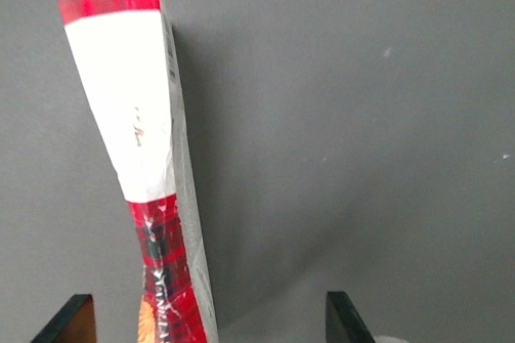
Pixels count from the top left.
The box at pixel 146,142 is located 7 cm from the end effector's fingertips.
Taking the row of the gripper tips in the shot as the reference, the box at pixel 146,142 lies above it.
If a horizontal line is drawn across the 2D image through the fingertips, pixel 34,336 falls below it.
